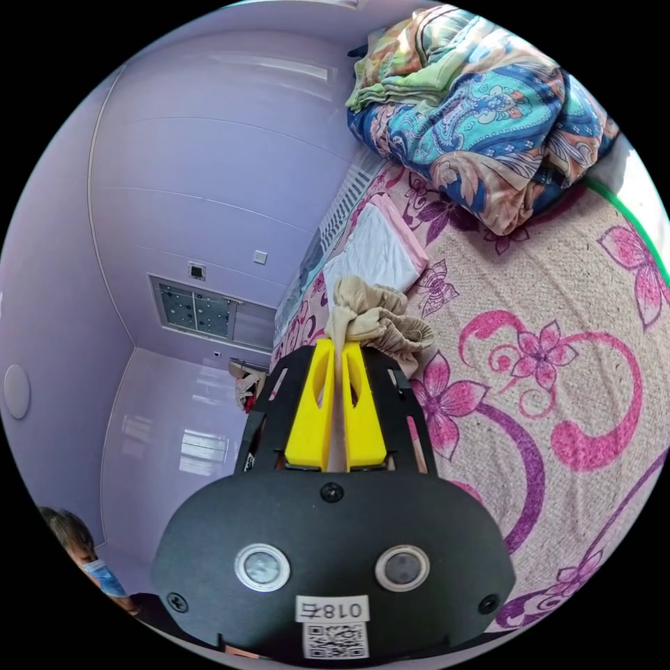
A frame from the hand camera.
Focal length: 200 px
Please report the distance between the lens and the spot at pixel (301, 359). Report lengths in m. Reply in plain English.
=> In this image, the depth of the spot at pixel (301, 359) is roughly 0.099 meters.
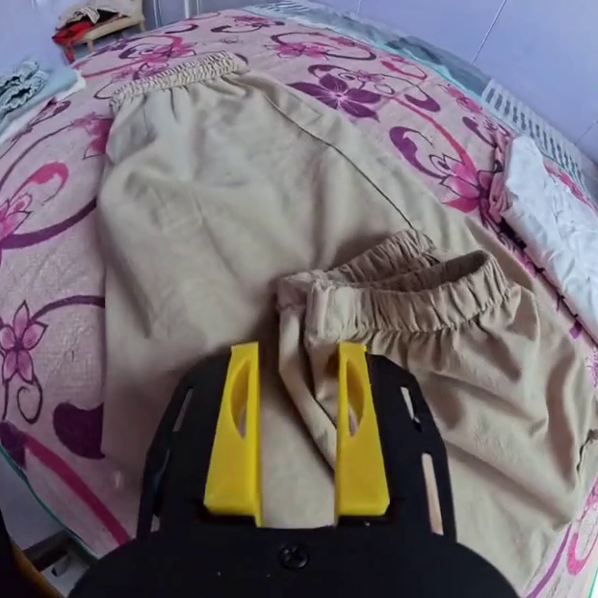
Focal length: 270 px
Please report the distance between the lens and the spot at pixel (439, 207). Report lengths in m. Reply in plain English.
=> In this image, the depth of the spot at pixel (439, 207) is roughly 0.215 meters.
